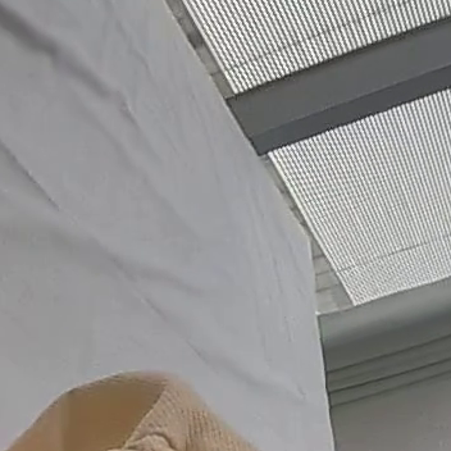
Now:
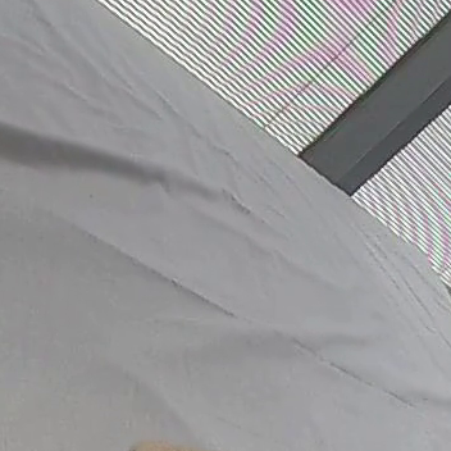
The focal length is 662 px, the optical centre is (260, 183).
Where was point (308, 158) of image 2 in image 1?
[235, 102]
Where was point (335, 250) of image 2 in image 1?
[210, 196]
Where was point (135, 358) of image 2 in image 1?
out of view
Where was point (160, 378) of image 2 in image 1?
out of view
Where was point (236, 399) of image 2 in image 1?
[16, 284]
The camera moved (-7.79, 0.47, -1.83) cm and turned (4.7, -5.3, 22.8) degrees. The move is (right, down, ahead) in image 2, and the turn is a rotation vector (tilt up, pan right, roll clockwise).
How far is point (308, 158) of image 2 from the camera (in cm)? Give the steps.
In image 1: (235, 102)
Lens distortion: small
Without the rotation = (235, 102) rotated by (-4.7, 5.3, -22.8) degrees = (276, 159)
Shift in x = 276 - 308 = -32 px
Pixels from centre = 276 - 260 = 16 px
Depth = (focal length * move right - pixels from centre * move ahead) / shift = (662 * (-7.79) - 16 * (-1.83)) / (-32) = (-5156.98 - (-29.28)) / (-32) = -5127.7 / (-32) = 160.2 cm
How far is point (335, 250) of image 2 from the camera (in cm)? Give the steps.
In image 1: (210, 196)
Lens distortion: small
Without the rotation = (210, 196) rotated by (-4.7, 5.3, -22.8) degrees = (289, 255)
Shift in x = 289 - 335 = -46 px
Pixels from centre = 289 - 260 = 29 px
Depth = (focal length * move right - pixels from centre * move ahead) / shift = (662 * (-7.79) - 29 * (-1.83)) / (-46) = (-5156.98 - (-53.07)) / (-46) = -5103.91 / (-46) = 111.0 cm
